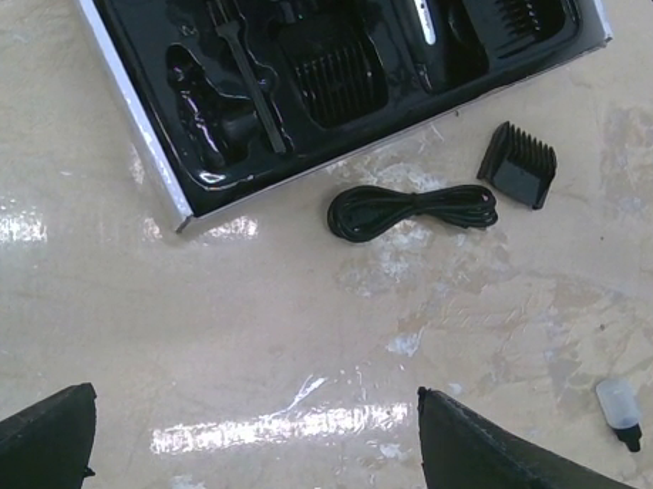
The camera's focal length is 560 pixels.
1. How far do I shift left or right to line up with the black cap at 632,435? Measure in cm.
25.4 cm to the right.
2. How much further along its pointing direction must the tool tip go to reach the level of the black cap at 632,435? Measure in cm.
Around 10.9 cm.
